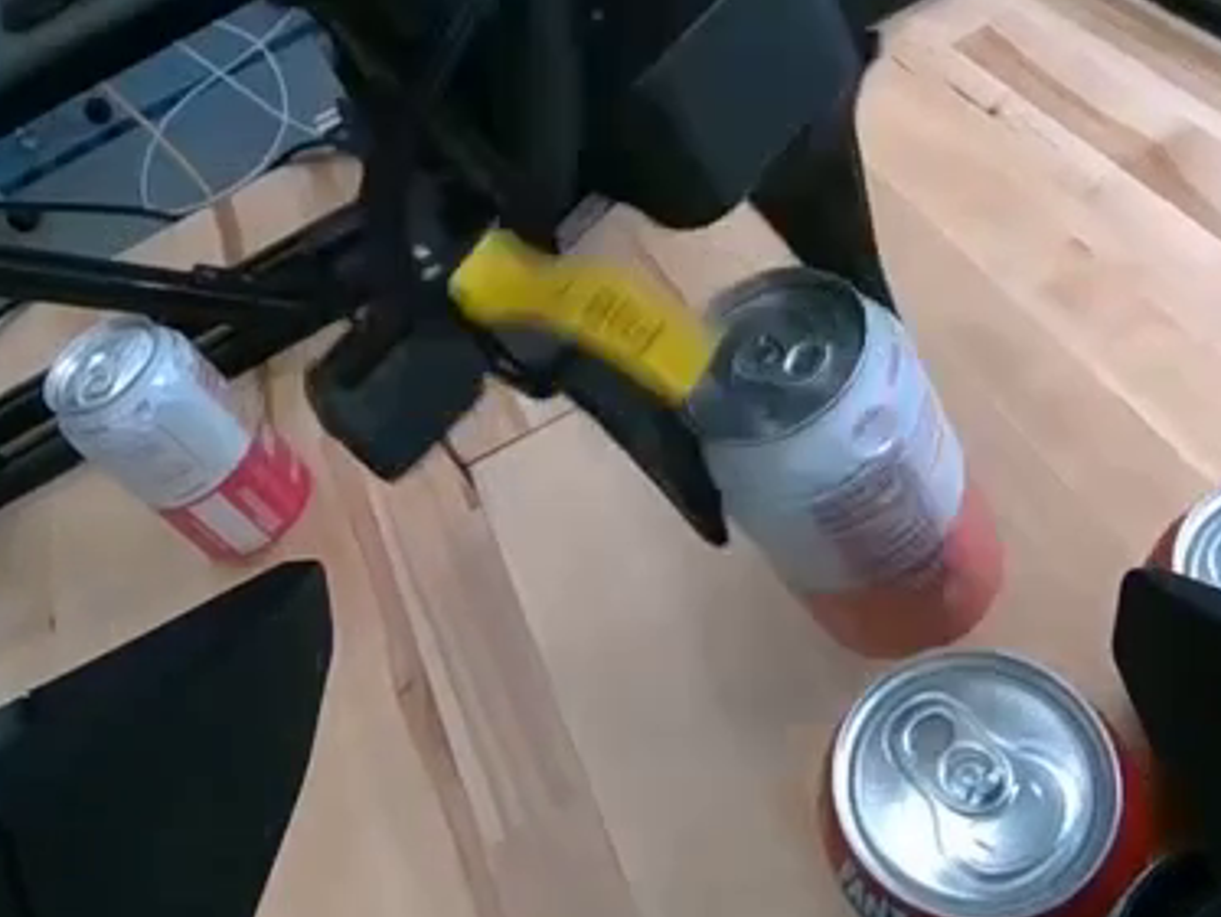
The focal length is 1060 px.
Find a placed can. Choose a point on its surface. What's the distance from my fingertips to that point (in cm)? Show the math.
Where the fingertips would meet: at (754, 604), depth: about 10.9 cm
Placed can: at (132, 389), depth: about 44.2 cm
Ahead = object depth - fingertip depth = 44.2 - 10.9 = 33.3 cm
Right of the fingertips: about -22.8 cm
Down from the fingertips: about -3.3 cm
Distance = sqrt(ahead^2 + right^2 + down^2) = sqrt(33.3^2 + (-22.8)^2 + (-3.3)^2) = 40.5 cm
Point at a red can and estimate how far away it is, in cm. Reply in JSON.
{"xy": [990, 801], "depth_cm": 20.4}
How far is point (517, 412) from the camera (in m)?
0.538
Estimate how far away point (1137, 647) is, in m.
0.104
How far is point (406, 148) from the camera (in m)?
0.217
